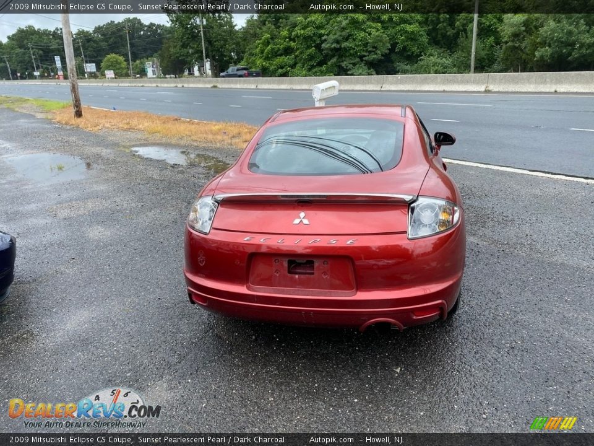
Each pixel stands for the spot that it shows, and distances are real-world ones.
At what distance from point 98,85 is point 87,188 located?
194ft

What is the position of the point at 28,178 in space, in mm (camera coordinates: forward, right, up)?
(8352, -4886, 806)

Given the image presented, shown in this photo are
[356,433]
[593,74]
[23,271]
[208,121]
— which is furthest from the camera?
[593,74]

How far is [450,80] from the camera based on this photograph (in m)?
24.8

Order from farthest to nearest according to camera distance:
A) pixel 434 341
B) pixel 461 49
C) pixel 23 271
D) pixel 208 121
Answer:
pixel 461 49 → pixel 208 121 → pixel 23 271 → pixel 434 341

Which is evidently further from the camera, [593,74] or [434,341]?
[593,74]

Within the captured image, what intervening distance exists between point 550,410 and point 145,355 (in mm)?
2381

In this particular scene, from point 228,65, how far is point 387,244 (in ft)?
239

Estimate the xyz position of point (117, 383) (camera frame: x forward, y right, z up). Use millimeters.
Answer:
(2727, -1069, -955)

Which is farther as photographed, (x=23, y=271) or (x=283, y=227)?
(x=23, y=271)

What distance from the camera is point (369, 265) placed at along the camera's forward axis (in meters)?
2.49

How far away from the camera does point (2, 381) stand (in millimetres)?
2764

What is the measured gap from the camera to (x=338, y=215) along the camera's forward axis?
2.59 m

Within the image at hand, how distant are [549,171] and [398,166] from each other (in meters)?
5.13

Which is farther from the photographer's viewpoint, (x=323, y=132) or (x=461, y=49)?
(x=461, y=49)

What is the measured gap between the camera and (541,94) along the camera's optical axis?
66.3 ft

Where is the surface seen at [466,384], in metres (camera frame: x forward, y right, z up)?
(2.60, 0.96, -0.91)

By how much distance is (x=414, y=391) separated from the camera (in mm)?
2578

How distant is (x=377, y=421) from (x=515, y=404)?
0.74 metres

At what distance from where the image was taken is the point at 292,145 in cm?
347

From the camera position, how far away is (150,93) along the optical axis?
36.0 metres

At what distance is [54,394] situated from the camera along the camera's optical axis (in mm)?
2643

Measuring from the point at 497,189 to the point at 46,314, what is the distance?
5.55 m
